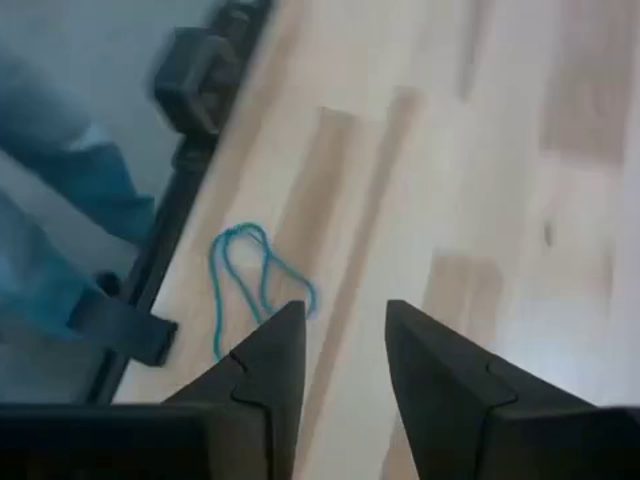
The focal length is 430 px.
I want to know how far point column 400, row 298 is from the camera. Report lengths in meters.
0.230 meters
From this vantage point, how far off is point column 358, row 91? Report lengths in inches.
10.8 inches
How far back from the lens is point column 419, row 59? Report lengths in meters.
0.278 meters
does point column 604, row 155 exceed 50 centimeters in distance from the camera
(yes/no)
No
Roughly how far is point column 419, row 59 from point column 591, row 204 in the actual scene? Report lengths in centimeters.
13.4 centimeters
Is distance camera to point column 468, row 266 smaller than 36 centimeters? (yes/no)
Yes
